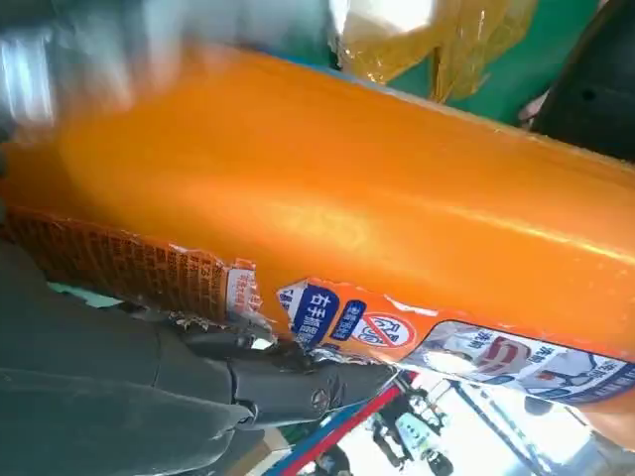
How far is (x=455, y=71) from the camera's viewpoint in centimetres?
47.1

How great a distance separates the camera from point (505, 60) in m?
0.540

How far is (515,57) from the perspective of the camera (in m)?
0.556

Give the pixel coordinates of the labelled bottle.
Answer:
(372, 198)

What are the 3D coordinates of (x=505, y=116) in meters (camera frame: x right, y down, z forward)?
(0.294, -0.191, 0.687)

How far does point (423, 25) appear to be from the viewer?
37.2cm

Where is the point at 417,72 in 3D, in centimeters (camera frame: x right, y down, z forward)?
(9.6, -16.0, 42.0)

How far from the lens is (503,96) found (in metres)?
0.623

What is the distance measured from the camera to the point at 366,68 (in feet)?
1.174

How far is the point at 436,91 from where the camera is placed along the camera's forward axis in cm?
47.0

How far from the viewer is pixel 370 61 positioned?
0.355m
